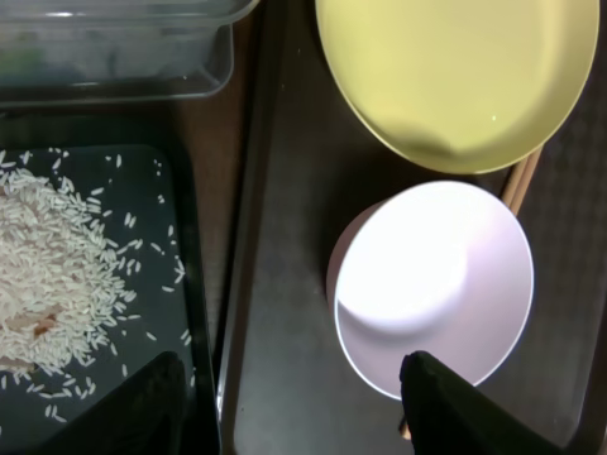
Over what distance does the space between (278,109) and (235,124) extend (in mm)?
26

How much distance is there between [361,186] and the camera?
25.0cm

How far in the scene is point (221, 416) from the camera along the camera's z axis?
23.8 cm

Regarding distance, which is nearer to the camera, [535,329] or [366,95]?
[366,95]

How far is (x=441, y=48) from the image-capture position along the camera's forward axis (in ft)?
0.833

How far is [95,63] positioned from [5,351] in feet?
0.489

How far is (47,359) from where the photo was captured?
0.685ft

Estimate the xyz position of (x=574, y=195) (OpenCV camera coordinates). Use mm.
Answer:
(195, -23, 299)

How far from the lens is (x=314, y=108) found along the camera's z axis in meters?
0.236

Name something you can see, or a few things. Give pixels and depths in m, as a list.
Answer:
- shallow black rectangular tray [176, 317]: 0.227 m

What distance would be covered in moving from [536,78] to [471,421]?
27.9 cm

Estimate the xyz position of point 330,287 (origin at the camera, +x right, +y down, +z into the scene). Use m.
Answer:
(0.015, 0.034, 0.237)

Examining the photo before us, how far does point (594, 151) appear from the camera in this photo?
0.983 ft

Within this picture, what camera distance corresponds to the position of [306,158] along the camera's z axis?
23.8cm

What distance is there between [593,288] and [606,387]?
8.4cm

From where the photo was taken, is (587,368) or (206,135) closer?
(206,135)

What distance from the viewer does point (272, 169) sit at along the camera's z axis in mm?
233

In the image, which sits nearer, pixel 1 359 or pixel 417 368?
pixel 417 368
